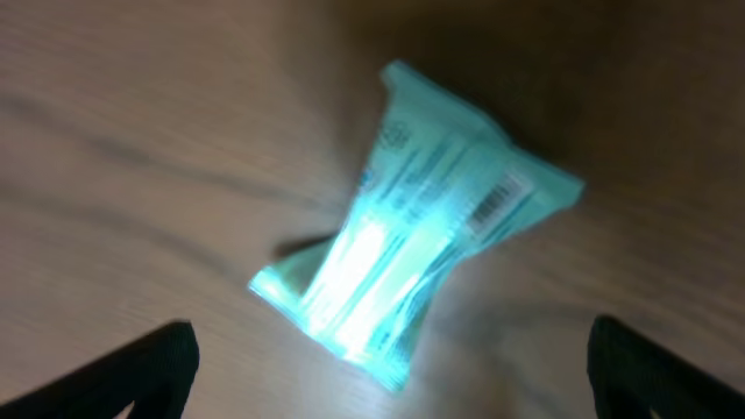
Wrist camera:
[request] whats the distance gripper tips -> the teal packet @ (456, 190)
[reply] About 65 millimetres
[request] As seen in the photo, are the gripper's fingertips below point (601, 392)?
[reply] No
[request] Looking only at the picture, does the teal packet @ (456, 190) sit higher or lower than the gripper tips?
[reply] Higher
